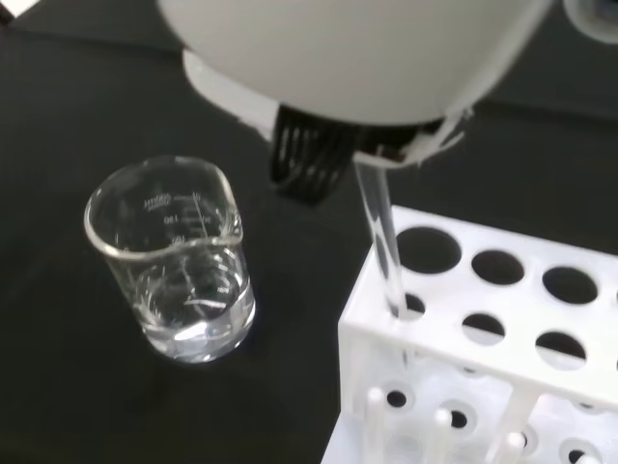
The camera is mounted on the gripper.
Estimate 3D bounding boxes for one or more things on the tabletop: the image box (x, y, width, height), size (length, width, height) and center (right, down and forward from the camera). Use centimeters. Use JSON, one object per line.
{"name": "clear glass beaker", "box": [84, 157, 171, 205], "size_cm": [6.8, 6.5, 9.7], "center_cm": [-6.7, 2.0, 31.2]}

